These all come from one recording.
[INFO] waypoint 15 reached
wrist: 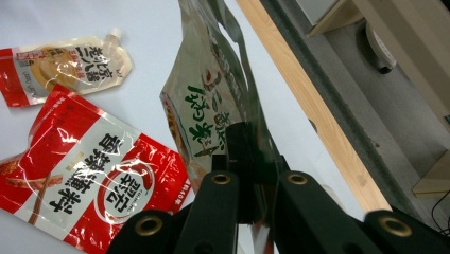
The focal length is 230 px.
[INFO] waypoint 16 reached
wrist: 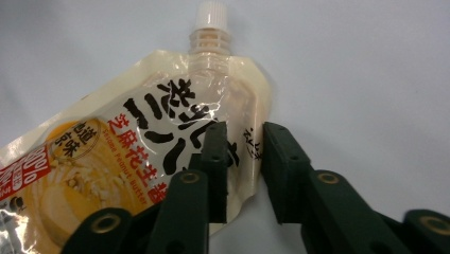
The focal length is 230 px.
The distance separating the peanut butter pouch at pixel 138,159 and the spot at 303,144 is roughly 7.7 centimetres.
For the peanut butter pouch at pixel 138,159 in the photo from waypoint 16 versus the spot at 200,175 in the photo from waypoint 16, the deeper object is the peanut butter pouch at pixel 138,159 in the photo from waypoint 16.
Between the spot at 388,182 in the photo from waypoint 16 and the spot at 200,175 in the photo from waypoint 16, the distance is 8.8 centimetres.
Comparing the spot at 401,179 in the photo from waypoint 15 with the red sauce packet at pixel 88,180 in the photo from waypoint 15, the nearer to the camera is the red sauce packet at pixel 88,180 in the photo from waypoint 15.
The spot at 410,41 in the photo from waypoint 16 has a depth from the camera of 12.2 centimetres.
